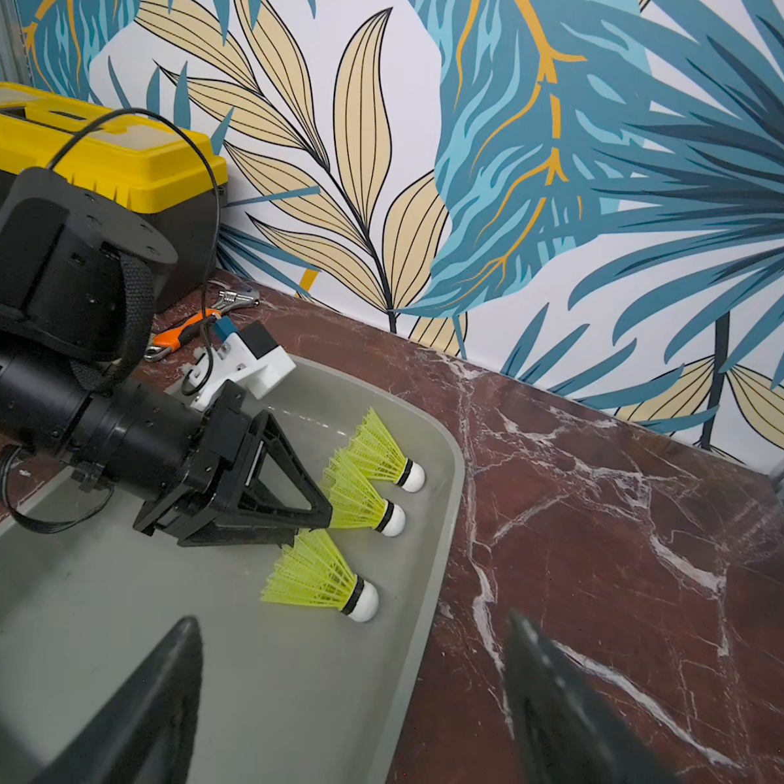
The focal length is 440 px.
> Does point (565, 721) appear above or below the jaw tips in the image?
Below
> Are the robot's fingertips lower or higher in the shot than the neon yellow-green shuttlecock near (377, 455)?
Lower
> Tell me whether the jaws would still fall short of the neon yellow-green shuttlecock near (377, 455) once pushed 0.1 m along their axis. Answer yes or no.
Yes
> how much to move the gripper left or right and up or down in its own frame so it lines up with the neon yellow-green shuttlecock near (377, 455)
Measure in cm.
2.0 to the right, then 13.9 down
